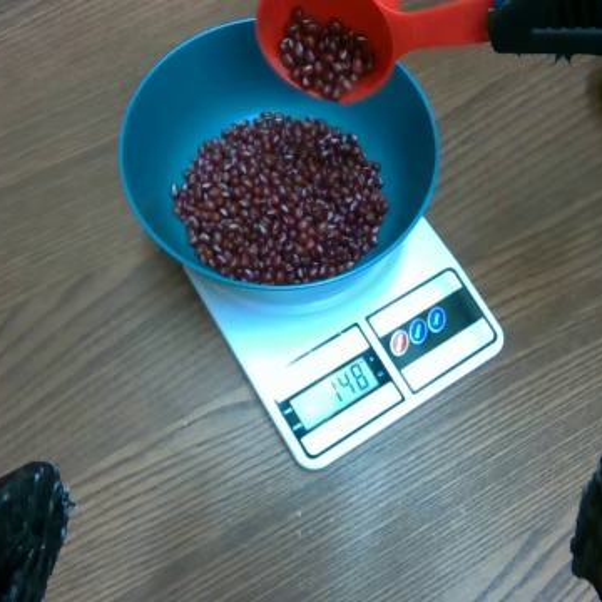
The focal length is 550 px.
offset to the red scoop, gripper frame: right by 0.029 metres; up by 0.074 metres; forward by 0.181 metres
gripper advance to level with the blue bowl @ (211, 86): 0.283 metres
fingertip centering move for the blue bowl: left by 0.073 metres; up by 0.045 metres
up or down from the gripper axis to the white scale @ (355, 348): down
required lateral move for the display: right
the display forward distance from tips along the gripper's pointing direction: 0.204 metres
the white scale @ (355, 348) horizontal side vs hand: right
